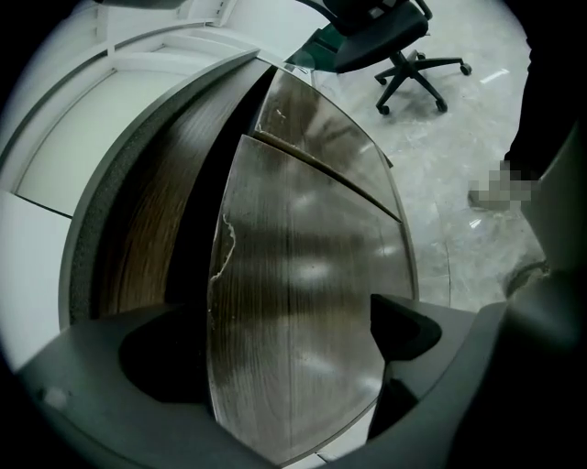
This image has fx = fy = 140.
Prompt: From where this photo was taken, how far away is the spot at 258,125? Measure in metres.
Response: That's 0.127 m.

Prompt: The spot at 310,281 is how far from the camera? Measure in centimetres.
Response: Its depth is about 12.2 cm.

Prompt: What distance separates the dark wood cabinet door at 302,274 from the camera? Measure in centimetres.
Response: 11.4 cm or so.

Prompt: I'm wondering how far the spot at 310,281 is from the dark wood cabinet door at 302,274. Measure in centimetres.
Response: Roughly 1.4 cm in a straight line.

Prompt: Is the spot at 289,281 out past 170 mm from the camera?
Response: no

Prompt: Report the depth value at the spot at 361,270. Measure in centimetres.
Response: Close to 13.4 cm.

